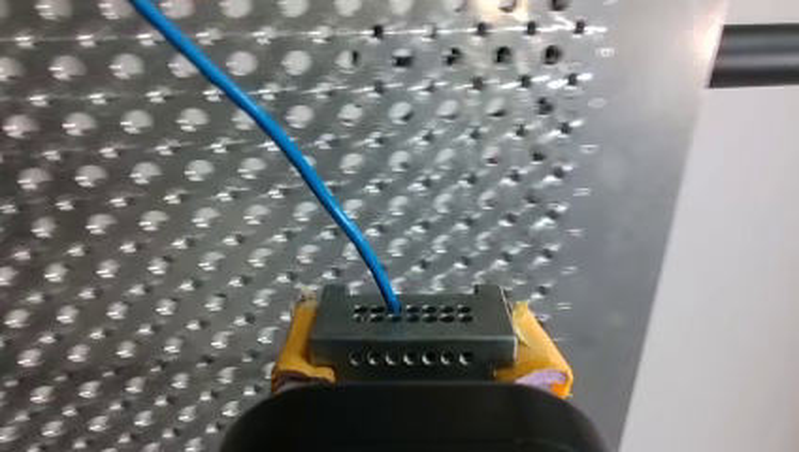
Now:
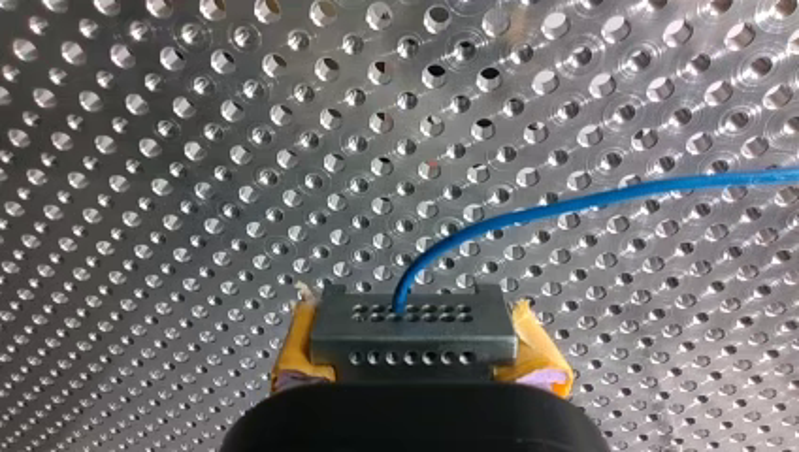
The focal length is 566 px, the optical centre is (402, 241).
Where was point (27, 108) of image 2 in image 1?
out of view
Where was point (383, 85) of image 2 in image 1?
out of view
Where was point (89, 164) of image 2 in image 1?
out of view
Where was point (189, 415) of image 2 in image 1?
out of view
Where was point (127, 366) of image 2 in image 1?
out of view
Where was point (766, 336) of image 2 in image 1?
out of view
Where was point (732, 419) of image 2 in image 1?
out of view
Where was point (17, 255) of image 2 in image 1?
out of view
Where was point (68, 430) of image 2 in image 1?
out of view
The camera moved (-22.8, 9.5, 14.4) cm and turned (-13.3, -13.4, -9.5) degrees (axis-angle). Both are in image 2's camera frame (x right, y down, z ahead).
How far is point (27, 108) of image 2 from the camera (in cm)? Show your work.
Match in image 1: out of view, so can't triangulate
Estimated depth ≈ 23.9 cm
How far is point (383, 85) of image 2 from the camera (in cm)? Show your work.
Match in image 1: out of view, so can't triangulate
Estimated depth ≈ 21.3 cm
